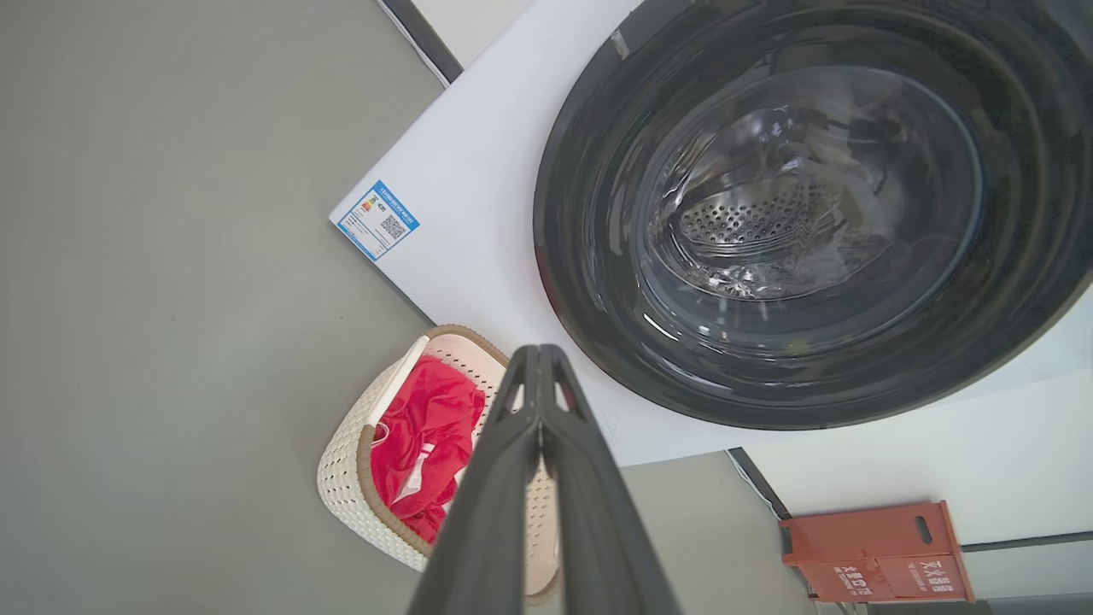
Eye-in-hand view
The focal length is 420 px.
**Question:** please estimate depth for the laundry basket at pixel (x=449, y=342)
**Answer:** around 494 mm

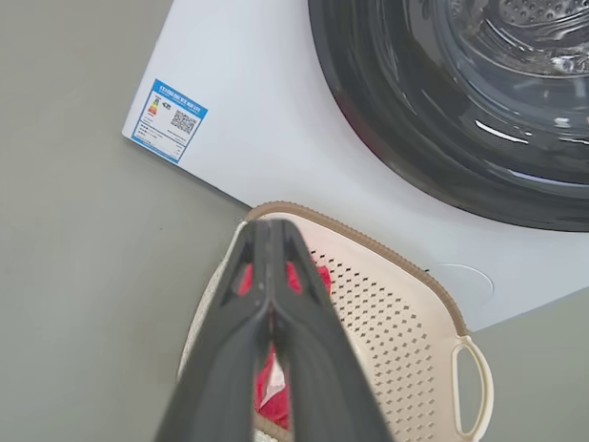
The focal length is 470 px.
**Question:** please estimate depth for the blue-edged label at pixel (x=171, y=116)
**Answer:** around 556 mm

